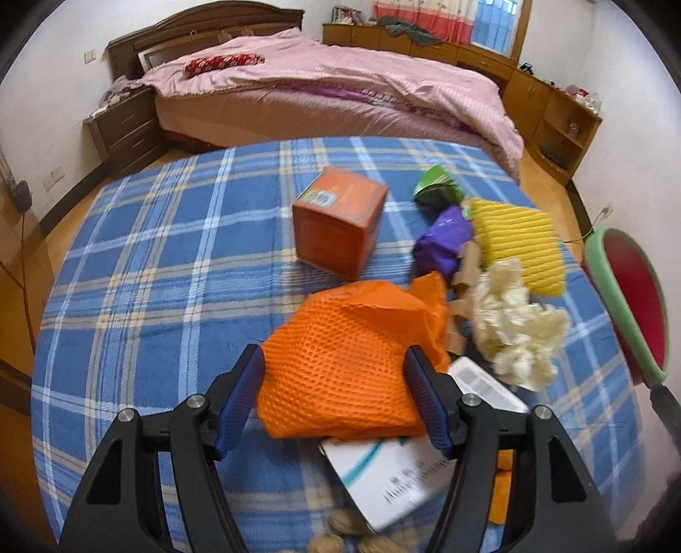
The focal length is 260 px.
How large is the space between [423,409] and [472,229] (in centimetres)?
14.6

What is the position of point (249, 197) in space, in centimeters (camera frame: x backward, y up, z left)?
(-21.6, 7.5, 7.9)

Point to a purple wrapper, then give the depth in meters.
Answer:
(443, 243), 0.160 meters

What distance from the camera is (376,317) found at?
0.389 feet

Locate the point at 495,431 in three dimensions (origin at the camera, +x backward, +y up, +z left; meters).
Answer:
(-0.057, -0.044, -0.047)

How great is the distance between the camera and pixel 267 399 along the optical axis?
0.327 feet

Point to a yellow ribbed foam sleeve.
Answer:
(522,247)

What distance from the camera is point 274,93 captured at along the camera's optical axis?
77.9 centimetres

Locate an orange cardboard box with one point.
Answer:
(339,221)

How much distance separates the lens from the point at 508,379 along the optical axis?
112 mm

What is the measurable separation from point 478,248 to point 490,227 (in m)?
0.021

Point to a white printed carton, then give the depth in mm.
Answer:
(383, 481), 80 mm

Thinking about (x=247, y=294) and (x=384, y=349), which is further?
(x=247, y=294)

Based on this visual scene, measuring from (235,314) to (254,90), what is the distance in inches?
41.47

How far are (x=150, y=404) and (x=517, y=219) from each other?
282mm

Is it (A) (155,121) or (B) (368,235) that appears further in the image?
(A) (155,121)

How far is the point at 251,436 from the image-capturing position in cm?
11.2

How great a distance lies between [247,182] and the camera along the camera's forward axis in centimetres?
23.0

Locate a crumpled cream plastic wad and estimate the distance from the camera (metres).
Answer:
[515,328], 0.111 metres

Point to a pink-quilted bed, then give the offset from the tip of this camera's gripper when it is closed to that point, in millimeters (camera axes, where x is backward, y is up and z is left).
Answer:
(324, 85), offset (-595, 716, 46)

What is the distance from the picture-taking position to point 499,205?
173mm

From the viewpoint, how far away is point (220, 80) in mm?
856

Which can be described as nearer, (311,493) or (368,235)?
(311,493)
